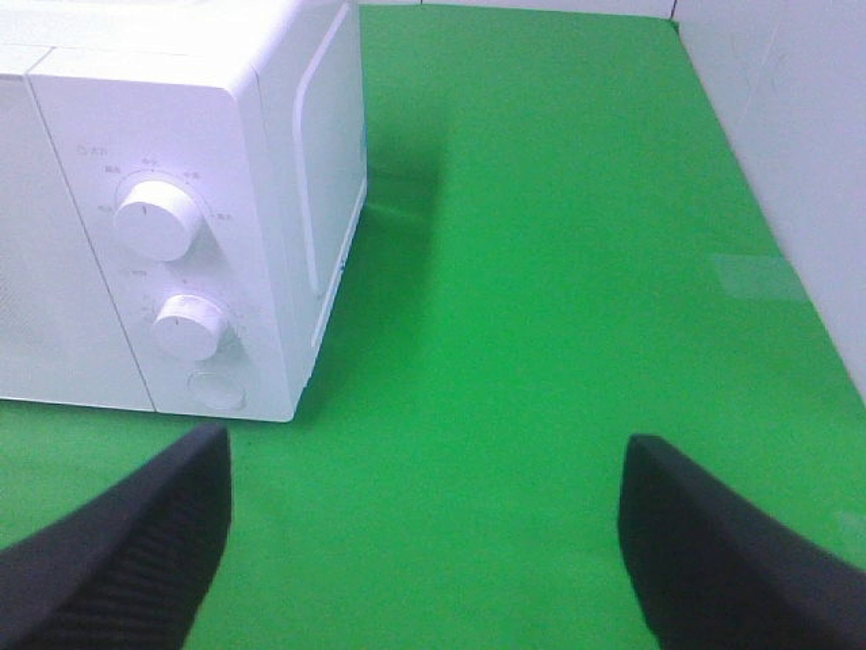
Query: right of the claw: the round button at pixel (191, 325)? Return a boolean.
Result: False
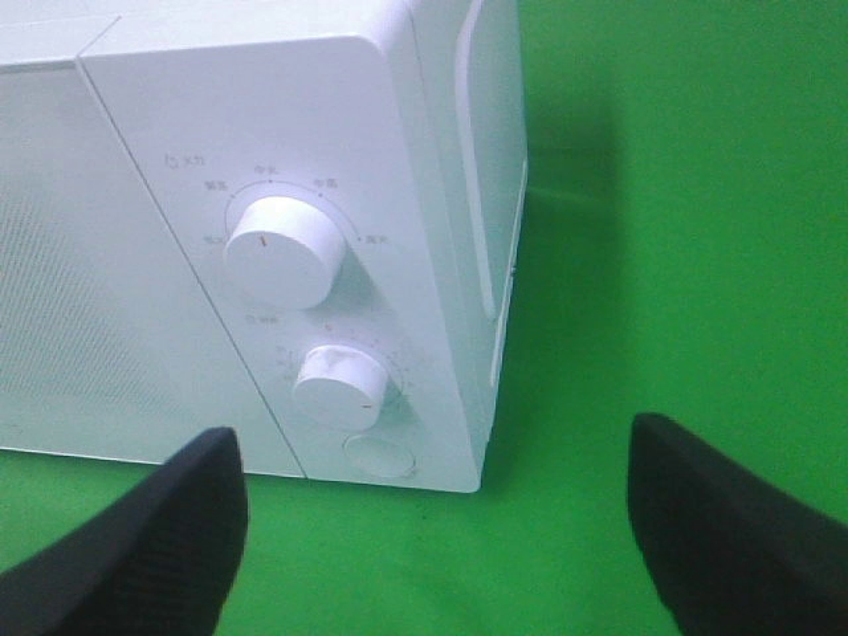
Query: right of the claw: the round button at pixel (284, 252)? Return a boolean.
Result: False
